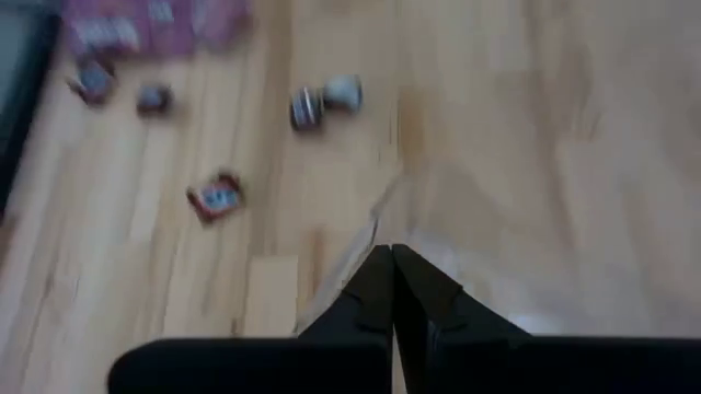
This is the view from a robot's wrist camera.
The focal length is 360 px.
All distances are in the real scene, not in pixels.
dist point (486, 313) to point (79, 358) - 356 mm
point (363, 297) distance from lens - 71 mm
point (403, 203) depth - 315 mm
